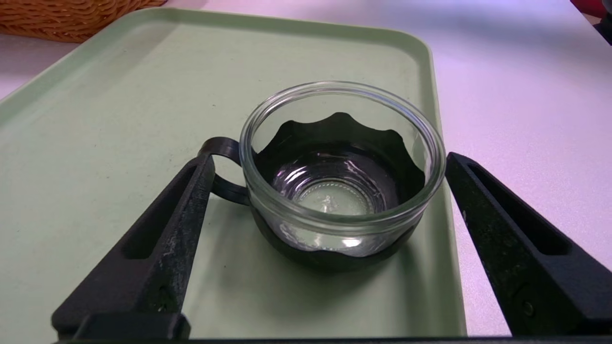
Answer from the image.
Query: Which is farther out, the green tray at x=95, y=119 or the handle at x=229, y=190? Answer in JSON.
Result: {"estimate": "green tray"}
Query: Let me know the depth of the spot at x=588, y=104. Measure in millimetres. Answer in JSON.
Result: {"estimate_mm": 228}
Query: How far does the spot at x=443, y=231 lie from the point of view of this shot? Measure in millimetres. Answer in JSON.
Result: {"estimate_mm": 149}
Query: Is it the spot at x=440, y=36 or the spot at x=199, y=68 that's farther from the camera? Answer in JSON.
Result: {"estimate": "spot at x=440, y=36"}
Query: Depth of the spot at x=101, y=178 from the viewer? Measure in millimetres. Answer in JSON.
Result: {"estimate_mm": 170}
Query: What depth would a depth sensor at the camera report for the spot at x=276, y=170? Measure in millimetres. Answer in JSON.
Result: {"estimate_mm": 138}
Query: Give me the depth of the spot at x=515, y=287. Measure in millimetres. Answer in JSON.
Result: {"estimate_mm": 80}
